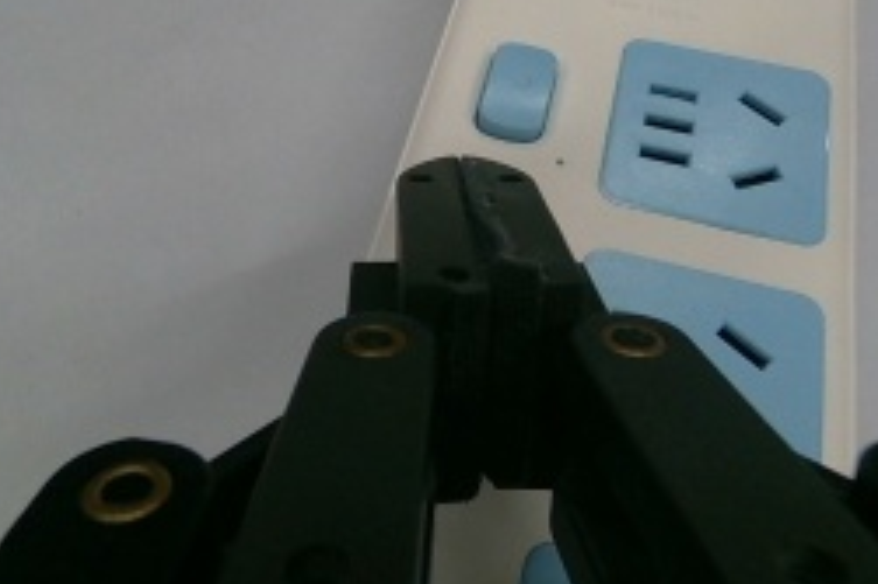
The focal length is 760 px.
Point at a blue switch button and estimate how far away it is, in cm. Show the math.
Pixel: (522, 68)
Endpoints: (483, 84), (548, 100)
Span in pixels = √((548 - 483)² + (100 - 84)²) = 67 px
Real span ≈ 1.1 cm
Depth = focal length × real span / span in pixels = 760 × 1.1 / 67 = 12.5 cm
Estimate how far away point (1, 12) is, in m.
0.182
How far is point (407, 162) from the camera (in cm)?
11.7
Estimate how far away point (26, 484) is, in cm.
13.0
